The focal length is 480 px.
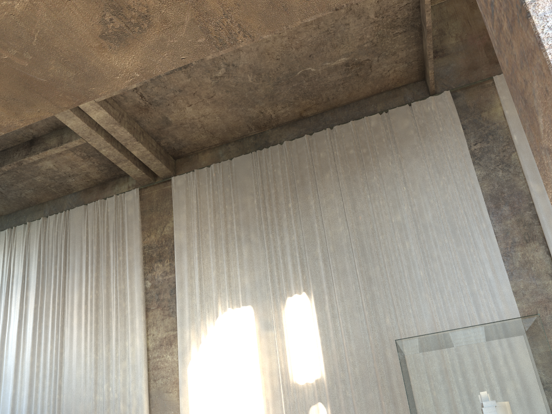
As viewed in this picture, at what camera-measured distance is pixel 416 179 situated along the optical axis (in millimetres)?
11257

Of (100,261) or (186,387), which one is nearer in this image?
(186,387)

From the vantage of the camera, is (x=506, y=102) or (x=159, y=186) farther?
(x=159, y=186)

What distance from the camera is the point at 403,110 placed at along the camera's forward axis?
12.2 m

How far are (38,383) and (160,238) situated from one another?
5.14 meters

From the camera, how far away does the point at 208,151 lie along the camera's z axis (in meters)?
14.0

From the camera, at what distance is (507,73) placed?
2774mm

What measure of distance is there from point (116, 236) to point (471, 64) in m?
10.4

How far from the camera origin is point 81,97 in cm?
395

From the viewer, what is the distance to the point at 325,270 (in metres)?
11.0

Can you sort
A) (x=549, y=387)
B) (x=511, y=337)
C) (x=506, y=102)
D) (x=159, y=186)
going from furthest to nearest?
(x=511, y=337), (x=549, y=387), (x=159, y=186), (x=506, y=102)

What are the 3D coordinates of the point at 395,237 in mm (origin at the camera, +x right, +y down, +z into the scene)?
(2730, 695, 10883)

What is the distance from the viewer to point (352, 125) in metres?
12.5

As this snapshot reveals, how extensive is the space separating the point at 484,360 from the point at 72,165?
48.7 m

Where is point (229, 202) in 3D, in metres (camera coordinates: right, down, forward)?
(-1.23, -0.12, 12.80)

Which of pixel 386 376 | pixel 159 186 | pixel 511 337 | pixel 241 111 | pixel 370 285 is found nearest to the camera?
pixel 386 376

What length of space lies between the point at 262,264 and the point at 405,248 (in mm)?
3433

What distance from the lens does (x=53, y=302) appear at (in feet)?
43.9

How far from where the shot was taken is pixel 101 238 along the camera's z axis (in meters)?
13.8

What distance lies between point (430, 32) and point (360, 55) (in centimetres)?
169

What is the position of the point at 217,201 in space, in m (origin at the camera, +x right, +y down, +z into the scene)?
(-1.58, -0.13, 12.95)

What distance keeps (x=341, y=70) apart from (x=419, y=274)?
17.1 ft

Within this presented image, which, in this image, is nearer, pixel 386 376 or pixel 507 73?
pixel 507 73
